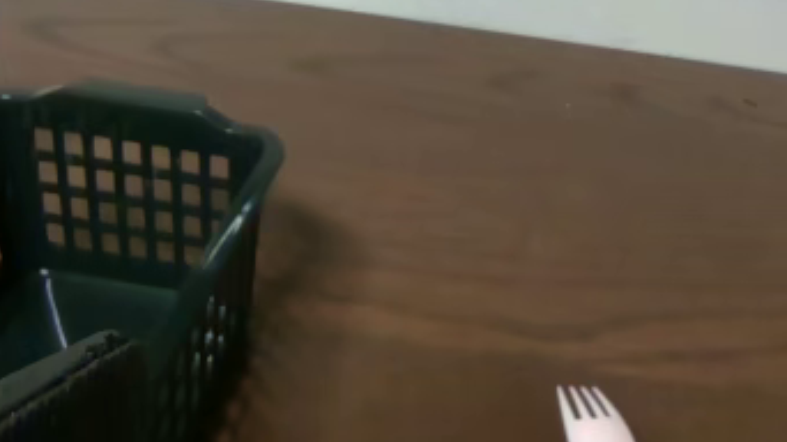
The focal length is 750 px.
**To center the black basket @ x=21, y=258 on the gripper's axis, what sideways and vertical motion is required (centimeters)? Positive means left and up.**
20.1, -11.0

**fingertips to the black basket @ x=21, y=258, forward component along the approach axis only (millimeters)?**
190

